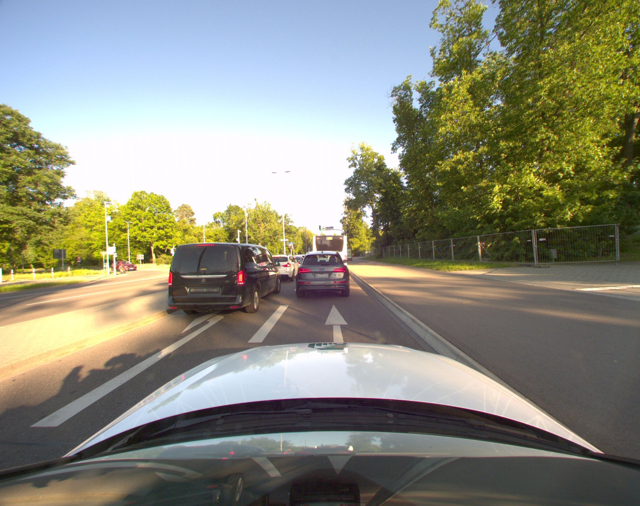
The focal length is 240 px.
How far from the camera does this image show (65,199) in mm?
28955

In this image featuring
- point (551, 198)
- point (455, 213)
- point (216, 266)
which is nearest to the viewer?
point (216, 266)

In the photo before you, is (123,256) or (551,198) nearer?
(551,198)

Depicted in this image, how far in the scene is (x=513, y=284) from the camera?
801cm

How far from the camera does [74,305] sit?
25.7 feet

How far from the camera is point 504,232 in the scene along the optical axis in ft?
57.1

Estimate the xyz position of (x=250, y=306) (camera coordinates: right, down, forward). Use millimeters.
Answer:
(-1894, 1406, 6175)

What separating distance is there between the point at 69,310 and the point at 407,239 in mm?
36641

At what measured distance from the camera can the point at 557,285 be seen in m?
7.33

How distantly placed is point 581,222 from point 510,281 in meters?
8.94

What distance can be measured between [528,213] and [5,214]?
145ft

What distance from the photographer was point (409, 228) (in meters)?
32.9

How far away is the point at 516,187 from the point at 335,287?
53.1 ft

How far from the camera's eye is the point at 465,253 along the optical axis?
65.6ft

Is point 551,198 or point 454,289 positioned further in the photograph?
point 551,198

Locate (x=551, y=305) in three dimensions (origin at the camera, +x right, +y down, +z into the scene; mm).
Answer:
(4912, 1141, 5180)

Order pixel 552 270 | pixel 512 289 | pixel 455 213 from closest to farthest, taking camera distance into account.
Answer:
pixel 512 289
pixel 552 270
pixel 455 213

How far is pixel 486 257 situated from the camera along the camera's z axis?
52.6 feet

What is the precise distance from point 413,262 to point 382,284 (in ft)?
40.6

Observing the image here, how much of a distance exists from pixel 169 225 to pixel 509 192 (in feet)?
255

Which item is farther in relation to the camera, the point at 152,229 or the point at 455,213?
the point at 152,229

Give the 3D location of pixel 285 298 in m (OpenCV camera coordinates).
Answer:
(-1.34, 1.61, 8.25)

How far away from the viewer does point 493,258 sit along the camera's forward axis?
15.9 m
